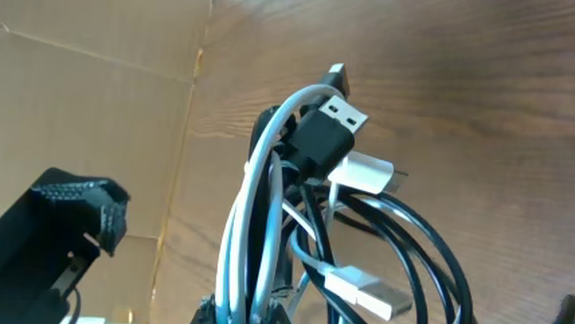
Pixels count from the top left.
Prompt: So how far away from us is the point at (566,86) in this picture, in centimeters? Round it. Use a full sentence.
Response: The point at (566,86) has a depth from the camera of 33 centimeters.

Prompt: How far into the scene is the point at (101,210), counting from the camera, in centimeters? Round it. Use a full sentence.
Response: Measured from the camera, the point at (101,210) is 25 centimeters away.

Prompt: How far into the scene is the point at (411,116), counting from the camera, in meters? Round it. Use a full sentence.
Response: The estimated depth of the point at (411,116) from the camera is 0.44 meters.

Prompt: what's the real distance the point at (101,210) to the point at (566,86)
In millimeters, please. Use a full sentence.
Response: Going straight from the point at (101,210) to the point at (566,86) covers 321 millimeters.

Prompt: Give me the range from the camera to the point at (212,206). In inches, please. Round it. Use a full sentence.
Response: Relative to the camera, the point at (212,206) sits at a depth of 32 inches.

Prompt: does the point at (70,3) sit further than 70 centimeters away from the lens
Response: Yes.

